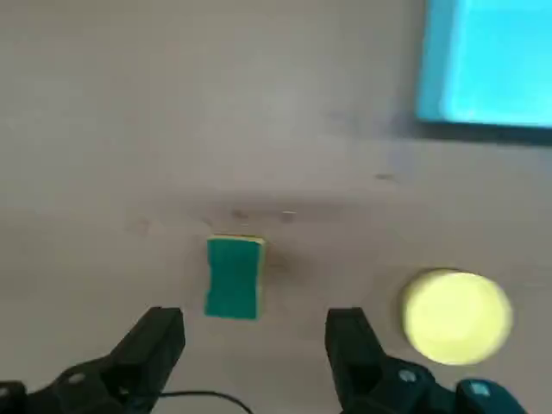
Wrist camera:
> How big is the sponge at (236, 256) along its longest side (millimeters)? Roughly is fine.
Best guess, 103 millimeters.
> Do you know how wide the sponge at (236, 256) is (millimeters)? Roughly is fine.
roughly 61 millimeters
